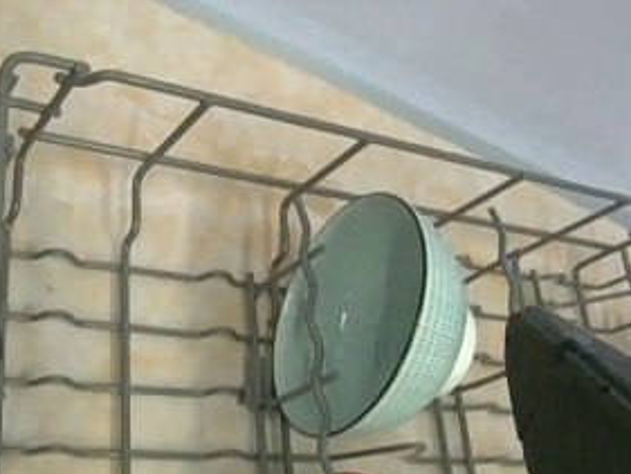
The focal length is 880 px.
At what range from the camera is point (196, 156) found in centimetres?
46.7

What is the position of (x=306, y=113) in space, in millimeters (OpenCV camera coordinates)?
(-6, -74, 524)

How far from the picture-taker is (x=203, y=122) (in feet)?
1.565

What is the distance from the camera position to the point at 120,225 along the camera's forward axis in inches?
16.71

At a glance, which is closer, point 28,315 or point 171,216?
point 28,315

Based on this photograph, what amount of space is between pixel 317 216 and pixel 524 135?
21.3 cm

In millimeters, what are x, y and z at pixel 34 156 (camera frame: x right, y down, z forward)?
(-135, -39, 411)

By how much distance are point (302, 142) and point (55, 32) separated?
0.504 ft

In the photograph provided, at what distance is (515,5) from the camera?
0.537m

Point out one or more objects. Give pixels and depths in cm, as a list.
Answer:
- rack (106, 349): 39.6 cm
- pale green bowl (369, 317): 43.1 cm

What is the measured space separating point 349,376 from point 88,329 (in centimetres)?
12.2

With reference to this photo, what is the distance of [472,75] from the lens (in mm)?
591

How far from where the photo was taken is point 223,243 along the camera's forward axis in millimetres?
455

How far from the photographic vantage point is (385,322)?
427 millimetres

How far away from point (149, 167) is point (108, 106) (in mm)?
60

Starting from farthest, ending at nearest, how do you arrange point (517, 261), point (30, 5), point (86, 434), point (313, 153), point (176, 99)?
point (517, 261) → point (313, 153) → point (176, 99) → point (30, 5) → point (86, 434)

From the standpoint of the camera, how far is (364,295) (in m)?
0.430

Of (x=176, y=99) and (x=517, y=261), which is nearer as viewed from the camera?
(x=176, y=99)
